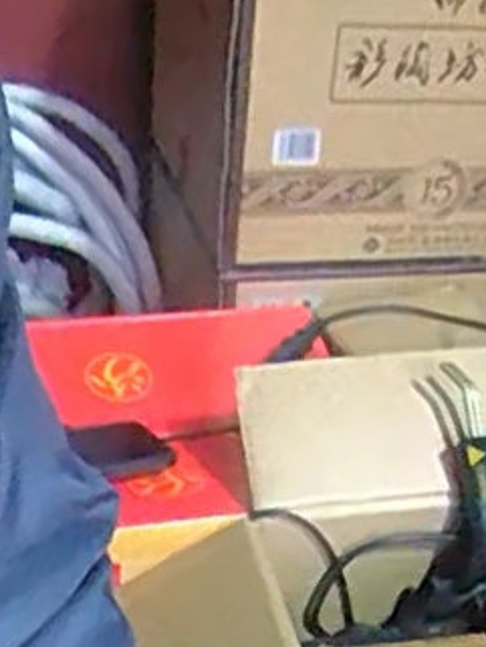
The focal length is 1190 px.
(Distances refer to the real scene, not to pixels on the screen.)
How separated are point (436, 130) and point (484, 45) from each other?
79 millimetres

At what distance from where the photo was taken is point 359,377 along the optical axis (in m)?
0.861

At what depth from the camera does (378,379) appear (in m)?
0.861

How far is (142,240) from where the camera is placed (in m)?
1.242

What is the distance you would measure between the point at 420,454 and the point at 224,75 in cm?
35.1

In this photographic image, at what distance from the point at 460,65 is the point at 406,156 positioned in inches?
3.35

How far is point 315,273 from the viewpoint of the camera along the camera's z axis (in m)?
1.038

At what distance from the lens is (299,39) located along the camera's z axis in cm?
93.8

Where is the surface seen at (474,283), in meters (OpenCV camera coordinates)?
(0.204, -0.034, 1.048)

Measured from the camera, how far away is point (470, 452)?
0.794 meters

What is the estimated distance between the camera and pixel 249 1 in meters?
0.913

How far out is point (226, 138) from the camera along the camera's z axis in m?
0.989

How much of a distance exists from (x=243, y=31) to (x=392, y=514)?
38.7 cm

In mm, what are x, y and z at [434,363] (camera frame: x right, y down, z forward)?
(136, 29, 842)

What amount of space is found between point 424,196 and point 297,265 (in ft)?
0.408

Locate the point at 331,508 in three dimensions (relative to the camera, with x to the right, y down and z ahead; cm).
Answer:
(6.1, 12.7, 79.9)

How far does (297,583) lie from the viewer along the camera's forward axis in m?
0.815
